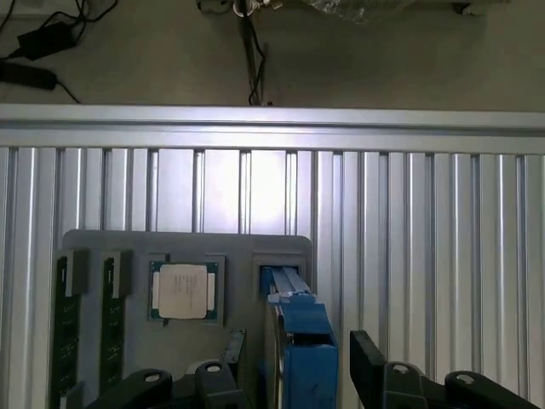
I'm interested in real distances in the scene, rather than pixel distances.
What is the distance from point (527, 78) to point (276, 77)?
2.874 feet

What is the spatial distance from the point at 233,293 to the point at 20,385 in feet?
0.64

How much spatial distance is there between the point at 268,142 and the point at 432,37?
1.17 m

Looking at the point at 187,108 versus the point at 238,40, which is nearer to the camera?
the point at 187,108

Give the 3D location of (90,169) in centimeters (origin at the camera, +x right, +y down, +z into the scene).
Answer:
(-15.4, -3.3, 28.3)

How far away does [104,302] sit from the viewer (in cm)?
24.3

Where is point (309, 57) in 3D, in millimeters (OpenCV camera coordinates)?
(128, -512, 1133)

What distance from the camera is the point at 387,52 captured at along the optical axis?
3.757ft

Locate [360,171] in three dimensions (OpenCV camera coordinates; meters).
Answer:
(0.076, -0.031, 0.287)

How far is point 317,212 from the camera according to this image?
28.4 cm

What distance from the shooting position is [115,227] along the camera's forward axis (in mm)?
281

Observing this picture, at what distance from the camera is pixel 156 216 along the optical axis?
0.28 meters

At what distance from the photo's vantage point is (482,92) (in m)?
1.15

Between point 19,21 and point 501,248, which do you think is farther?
point 19,21

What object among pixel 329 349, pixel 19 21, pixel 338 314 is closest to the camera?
pixel 329 349

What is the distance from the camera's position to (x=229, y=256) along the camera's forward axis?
0.27 meters

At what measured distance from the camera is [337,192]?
28.6 centimetres

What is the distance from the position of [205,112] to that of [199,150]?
1.26 inches

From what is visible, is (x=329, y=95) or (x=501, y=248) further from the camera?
(x=329, y=95)

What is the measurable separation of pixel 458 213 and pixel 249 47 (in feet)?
3.38

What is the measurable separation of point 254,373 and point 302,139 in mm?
197

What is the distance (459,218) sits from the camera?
0.940ft

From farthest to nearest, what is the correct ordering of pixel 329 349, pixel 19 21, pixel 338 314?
pixel 19 21 > pixel 338 314 > pixel 329 349
